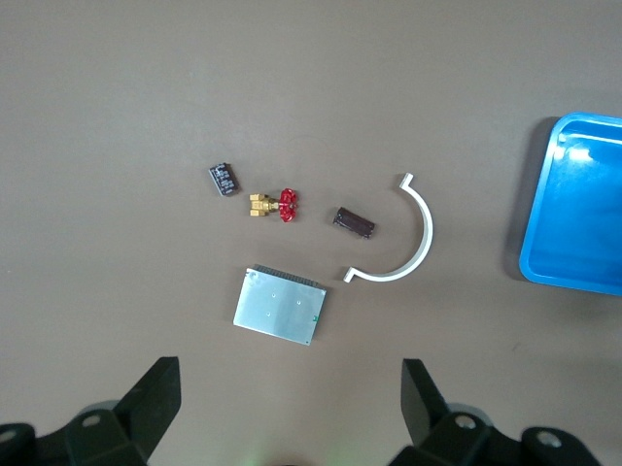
- the capacitor separation from fingertips: 44.4 centimeters.
